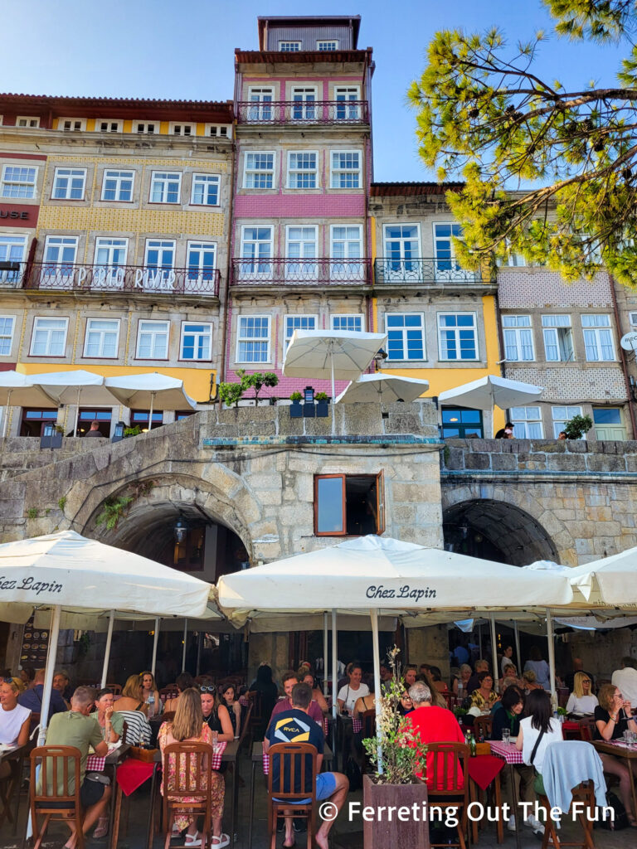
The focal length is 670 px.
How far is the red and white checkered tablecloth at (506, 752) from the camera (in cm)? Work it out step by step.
Opposite edges: (490, 750), (522, 756)
Real size ≈ 28.9 cm
Size in the image = √((522 - 490)² + (756 - 750)²) = 33 px
Depth = focal length × real size / size in the image = 670 × 28.9 / 33 = 586.8 cm
